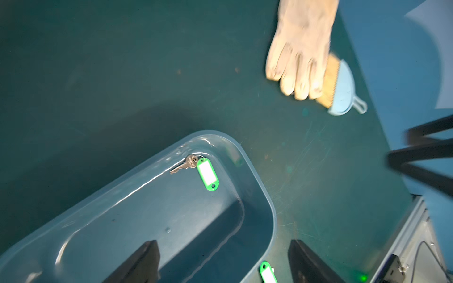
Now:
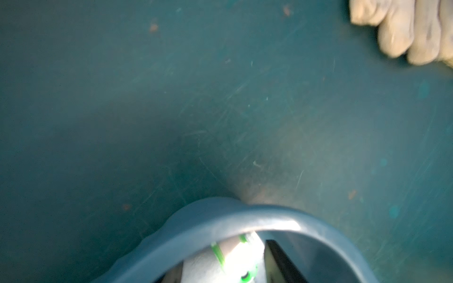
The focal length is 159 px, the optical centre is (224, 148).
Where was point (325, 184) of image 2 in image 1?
[252, 149]
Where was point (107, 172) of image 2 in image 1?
[155, 128]
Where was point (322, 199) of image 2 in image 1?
[250, 156]
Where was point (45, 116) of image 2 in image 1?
[134, 102]
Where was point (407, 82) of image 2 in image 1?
[295, 107]
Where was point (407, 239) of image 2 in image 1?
[297, 185]
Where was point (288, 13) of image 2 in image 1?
[237, 71]
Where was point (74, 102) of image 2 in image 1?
[145, 98]
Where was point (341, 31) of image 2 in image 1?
[262, 81]
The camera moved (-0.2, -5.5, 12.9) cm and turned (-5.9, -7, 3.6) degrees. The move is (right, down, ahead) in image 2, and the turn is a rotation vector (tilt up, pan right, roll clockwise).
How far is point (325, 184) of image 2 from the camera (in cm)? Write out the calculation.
Same point in image 1: (252, 149)
Lens distortion: small
With the camera's turn undone = (252, 149) rotated by (5.9, 7, -3.6) degrees = (272, 130)
Disparity in y = 130 - 184 = -54 px
Pixels from centre = 130 - 148 = -18 px
Depth = (focal length * move down - pixels from centre * move ahead) / disparity = (159 * (-5.5) - (-18) * 12.9) / (-54) = (-874.5 - (-232.2)) / (-54) = -642.3 / (-54) = 11.9 cm
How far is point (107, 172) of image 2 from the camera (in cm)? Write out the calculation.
Same point in image 1: (155, 128)
Lens distortion: small
With the camera's turn undone = (155, 128) rotated by (5.9, 7, -3.6) degrees = (175, 116)
Disparity in x = 175 - 107 = 68 px
Pixels from centre = 175 - 224 = -49 px
Depth = (focal length * move right - pixels from centre * move ahead) / disparity = (159 * (-0.2) - (-49) * 12.9) / 68 = (-31.8 - (-632.1)) / 68 = 600.3 / 68 = 8.8 cm
